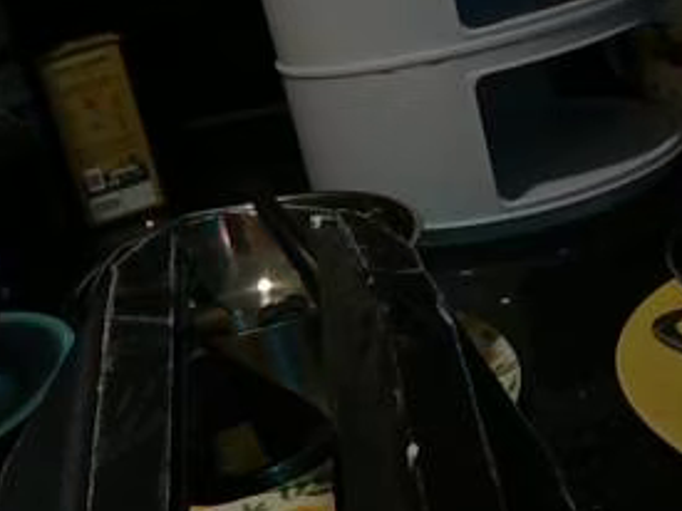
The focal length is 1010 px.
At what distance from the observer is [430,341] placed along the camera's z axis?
0.081m

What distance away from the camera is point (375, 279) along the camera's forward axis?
89mm

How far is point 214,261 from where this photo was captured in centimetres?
47.8

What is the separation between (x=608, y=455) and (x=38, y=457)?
1.081ft

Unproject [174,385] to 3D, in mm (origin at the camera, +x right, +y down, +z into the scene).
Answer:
(-13, 10, 77)

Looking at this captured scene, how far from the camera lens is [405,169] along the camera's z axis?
589 mm

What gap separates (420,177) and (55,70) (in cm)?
33.8

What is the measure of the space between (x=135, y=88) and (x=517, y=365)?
18.66 inches

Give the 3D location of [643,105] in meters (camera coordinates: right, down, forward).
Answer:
(0.199, -0.102, 0.699)

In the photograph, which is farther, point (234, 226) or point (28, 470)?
point (234, 226)

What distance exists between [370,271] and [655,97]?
65.1cm

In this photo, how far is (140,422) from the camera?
0.073 m

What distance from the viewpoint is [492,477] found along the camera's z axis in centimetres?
7.2

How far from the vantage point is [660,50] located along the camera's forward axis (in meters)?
0.682

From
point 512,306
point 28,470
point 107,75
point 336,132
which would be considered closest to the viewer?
point 28,470

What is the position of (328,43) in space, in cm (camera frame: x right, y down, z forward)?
(-0.7, -12.4, 58.3)

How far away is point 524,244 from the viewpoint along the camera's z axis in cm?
57.9

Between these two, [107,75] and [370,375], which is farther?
[107,75]

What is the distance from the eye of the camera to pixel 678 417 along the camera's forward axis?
0.363m

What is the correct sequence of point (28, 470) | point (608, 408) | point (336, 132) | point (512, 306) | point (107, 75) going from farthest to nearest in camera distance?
point (107, 75)
point (336, 132)
point (512, 306)
point (608, 408)
point (28, 470)

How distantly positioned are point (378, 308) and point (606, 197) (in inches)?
20.98

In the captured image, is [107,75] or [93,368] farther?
[107,75]

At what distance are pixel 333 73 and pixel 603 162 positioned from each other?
0.167 meters
